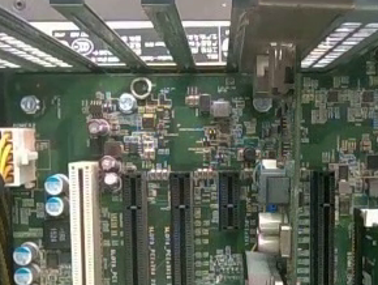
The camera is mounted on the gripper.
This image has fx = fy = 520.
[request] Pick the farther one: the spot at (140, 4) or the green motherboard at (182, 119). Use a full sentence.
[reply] Between the spot at (140, 4) and the green motherboard at (182, 119), the object deeper in the scene is the green motherboard at (182, 119).
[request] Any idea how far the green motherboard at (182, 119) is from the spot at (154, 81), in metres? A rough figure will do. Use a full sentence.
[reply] Measured in 3D, the distance from the green motherboard at (182, 119) to the spot at (154, 81) is 0.02 m.
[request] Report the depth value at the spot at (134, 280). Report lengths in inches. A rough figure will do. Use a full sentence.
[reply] The spot at (134, 280) appears at a camera distance of 9 in.
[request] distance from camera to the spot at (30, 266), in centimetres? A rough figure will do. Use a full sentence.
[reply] Seen from the camera, the spot at (30, 266) lies at a depth of 23 cm.
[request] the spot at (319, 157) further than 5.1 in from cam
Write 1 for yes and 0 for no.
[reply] 1
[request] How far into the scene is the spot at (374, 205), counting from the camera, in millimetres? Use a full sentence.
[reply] From the lens, the spot at (374, 205) is about 219 mm away.
